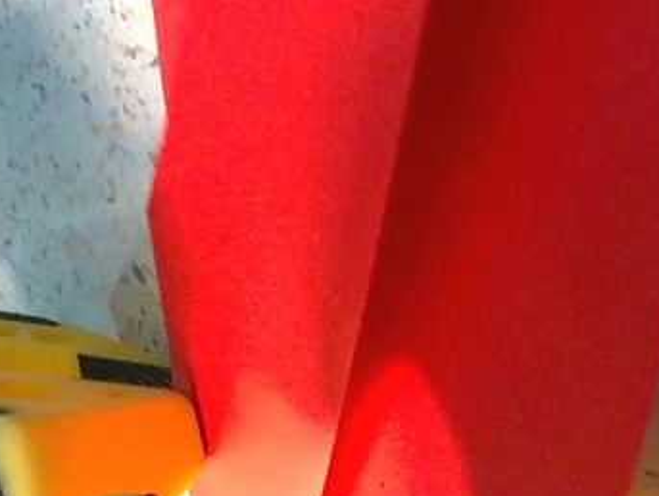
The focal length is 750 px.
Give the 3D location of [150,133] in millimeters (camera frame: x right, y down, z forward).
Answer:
(-32, -21, 136)

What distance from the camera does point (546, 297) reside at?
0.255 ft

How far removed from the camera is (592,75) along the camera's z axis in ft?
0.231

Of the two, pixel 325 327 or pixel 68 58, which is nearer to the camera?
pixel 325 327

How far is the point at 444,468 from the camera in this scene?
3.64 inches

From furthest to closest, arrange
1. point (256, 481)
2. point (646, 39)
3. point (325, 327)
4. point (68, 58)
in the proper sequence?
point (68, 58) → point (256, 481) → point (325, 327) → point (646, 39)

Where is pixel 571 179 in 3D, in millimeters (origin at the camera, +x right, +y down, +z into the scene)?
(24, -7, 74)

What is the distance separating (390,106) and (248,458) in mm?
67

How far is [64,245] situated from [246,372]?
7.2cm

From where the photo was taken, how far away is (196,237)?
0.122 meters

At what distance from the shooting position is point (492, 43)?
7.8 centimetres

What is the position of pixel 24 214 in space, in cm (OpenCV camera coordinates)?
(-7.4, -0.8, 18.0)

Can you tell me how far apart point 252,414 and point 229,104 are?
50 mm

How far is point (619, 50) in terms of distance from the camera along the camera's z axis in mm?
68

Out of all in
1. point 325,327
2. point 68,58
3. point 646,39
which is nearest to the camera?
point 646,39

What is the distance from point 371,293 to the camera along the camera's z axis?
98 mm

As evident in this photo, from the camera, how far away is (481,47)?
7.9 centimetres

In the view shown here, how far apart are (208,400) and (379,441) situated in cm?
4.0

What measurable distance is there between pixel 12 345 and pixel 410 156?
95 mm

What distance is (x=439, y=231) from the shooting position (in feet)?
0.287

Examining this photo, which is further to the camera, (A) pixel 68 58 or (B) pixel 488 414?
(A) pixel 68 58

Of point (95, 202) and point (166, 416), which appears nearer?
point (166, 416)

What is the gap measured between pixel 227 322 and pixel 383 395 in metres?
0.033
